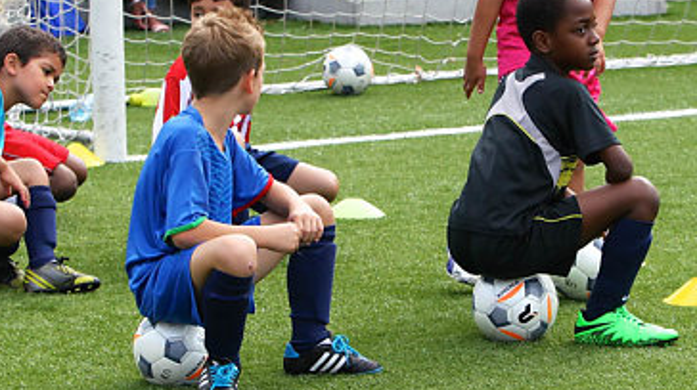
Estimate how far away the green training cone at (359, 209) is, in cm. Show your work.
Opposite edges: (334, 212), (384, 212)
True size ≈ 19.5 cm
Apparent size = 384 − 334 = 50 px
Focal length ≈ 2400 px
Depth = focal length × true size / apparent size = 2400 × 19.5 / 50 = 936.0 cm
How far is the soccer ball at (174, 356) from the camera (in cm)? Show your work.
Opposite edges: (132, 352), (206, 352)
True size ≈ 19.1 cm
Apparent size = 206 − 132 = 74 px
Depth = focal length × true size / apparent size = 2400 × 19.1 / 74 = 619.5 cm
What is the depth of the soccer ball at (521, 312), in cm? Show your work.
Opposite edges: (472, 307), (558, 307)
True size ≈ 24.0 cm
Apparent size = 558 − 472 = 86 px
Depth = focal length × true size / apparent size = 2400 × 24.0 / 86 = 669.8 cm
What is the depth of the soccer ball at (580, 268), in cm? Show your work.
Opposite edges: (602, 238), (557, 289)
True size ≈ 20.8 cm
Apparent size = √((602 − 557)² + (289 − 238)²) = 68 px
Depth = focal length × true size / apparent size = 2400 × 20.8 / 68 = 734.1 cm
